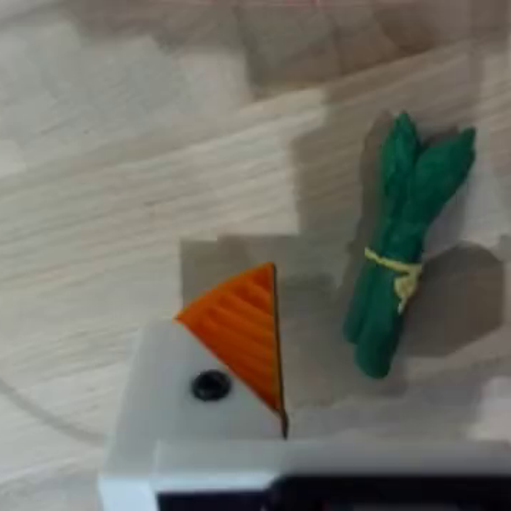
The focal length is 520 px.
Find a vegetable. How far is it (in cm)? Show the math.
Position in the image: (406, 242)
Edge pixels: (352, 342), (432, 143)
Apparent size = √((432 − 352)² + (342 − 143)²) = 214 px
Actual size ≈ 8.5 cm
Depth = focal length × actual size ÷ apparent size = 520 × 8.5 ÷ 214 = 20.7 cm
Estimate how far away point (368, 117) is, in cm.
20.2
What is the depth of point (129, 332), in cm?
23.1
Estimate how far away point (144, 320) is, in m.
0.23
